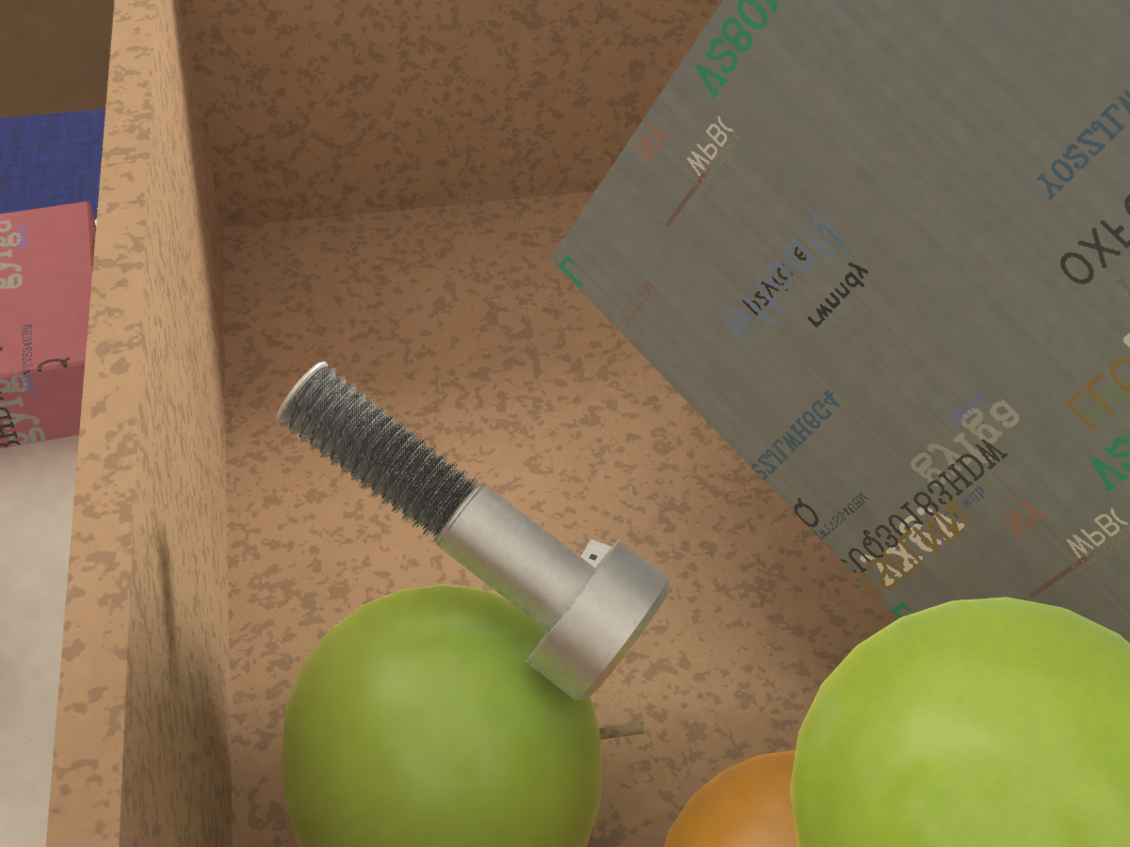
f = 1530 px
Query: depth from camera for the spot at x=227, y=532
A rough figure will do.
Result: approx. 419 mm
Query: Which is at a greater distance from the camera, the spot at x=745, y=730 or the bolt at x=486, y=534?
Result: the spot at x=745, y=730
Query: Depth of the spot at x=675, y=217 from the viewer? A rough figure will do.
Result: approx. 330 mm
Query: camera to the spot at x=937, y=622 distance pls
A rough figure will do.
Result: approx. 245 mm
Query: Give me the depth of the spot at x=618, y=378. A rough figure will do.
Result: approx. 465 mm
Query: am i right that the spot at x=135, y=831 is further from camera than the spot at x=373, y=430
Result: no
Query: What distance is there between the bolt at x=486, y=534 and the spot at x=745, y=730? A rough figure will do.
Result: approx. 112 mm
